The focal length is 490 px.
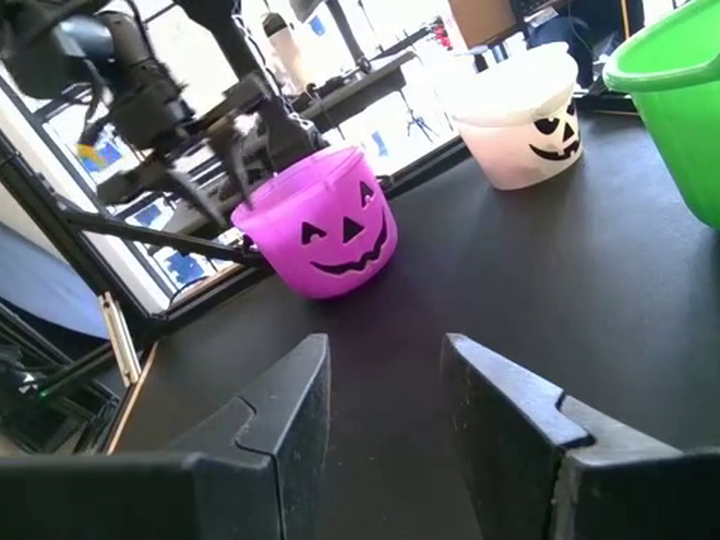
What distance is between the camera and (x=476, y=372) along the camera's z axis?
8.5 cm

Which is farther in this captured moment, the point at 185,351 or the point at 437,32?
the point at 437,32

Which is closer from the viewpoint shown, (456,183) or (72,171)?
(456,183)

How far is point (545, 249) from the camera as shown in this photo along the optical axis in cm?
43.8

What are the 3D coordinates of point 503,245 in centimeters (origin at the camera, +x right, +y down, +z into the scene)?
(14.0, -2.4, 48.3)

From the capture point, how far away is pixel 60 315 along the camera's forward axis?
2760 mm

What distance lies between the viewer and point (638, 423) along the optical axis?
10.11 inches

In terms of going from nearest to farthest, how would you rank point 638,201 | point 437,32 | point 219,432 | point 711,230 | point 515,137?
point 219,432
point 711,230
point 638,201
point 515,137
point 437,32

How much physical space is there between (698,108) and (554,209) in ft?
0.774

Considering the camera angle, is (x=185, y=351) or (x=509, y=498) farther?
(x=185, y=351)

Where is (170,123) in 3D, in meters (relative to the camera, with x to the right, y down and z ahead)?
(-0.167, -0.128, 0.420)

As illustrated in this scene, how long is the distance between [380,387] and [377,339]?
0.218 feet

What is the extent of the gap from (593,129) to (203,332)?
586 millimetres

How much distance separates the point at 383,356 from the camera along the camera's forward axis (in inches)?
16.73

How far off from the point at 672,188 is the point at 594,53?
255.3cm

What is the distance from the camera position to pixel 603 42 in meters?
2.504

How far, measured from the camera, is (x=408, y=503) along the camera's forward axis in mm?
285

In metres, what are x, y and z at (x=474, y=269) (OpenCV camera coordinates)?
(0.109, -0.001, 0.470)

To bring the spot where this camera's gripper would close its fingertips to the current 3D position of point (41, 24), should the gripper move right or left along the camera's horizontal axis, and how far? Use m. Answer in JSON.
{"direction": "left", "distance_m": 0.244}

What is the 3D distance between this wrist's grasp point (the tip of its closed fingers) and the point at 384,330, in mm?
350

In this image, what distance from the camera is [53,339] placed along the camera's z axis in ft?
8.832

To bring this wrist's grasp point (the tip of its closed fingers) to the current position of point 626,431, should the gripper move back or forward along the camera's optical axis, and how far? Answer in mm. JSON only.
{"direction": "back", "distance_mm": 44}

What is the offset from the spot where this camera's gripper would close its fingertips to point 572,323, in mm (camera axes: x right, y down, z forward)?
(141, 19, 235)

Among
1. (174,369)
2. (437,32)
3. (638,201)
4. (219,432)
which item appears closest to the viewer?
(219,432)

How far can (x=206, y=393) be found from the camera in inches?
20.88

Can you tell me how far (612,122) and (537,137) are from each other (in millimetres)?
130

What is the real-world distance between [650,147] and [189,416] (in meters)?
0.547
